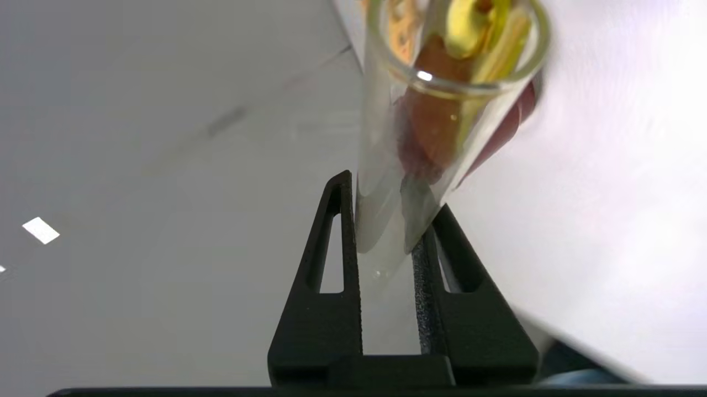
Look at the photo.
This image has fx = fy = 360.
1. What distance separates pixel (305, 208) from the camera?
0.450 m
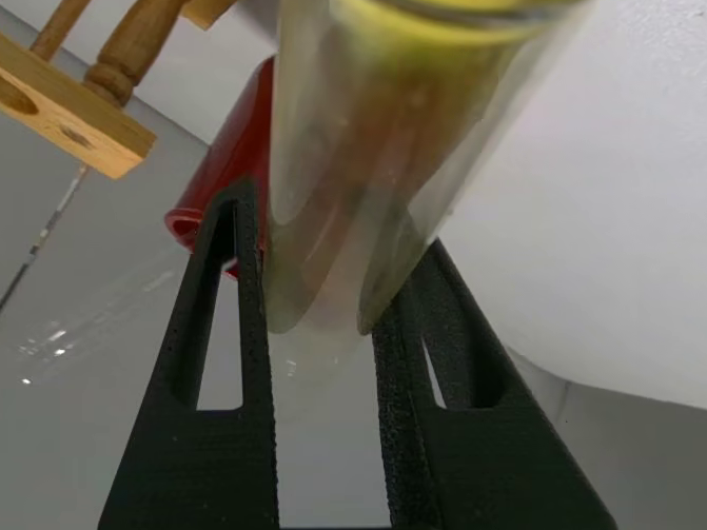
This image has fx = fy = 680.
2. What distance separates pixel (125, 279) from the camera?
0.390 m
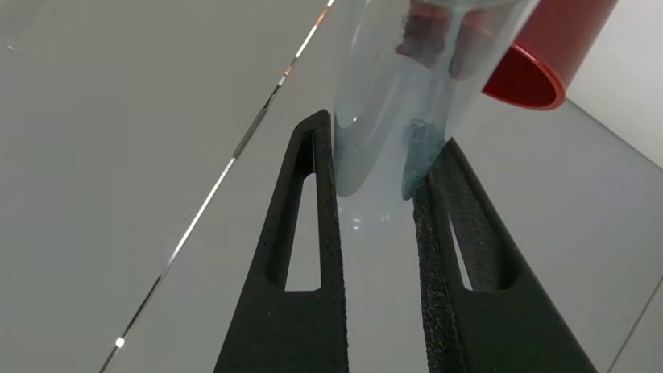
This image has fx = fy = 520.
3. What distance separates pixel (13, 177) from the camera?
0.378 m
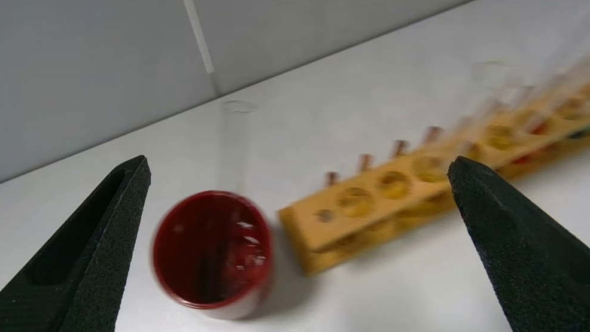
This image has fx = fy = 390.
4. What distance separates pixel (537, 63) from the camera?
0.428 m
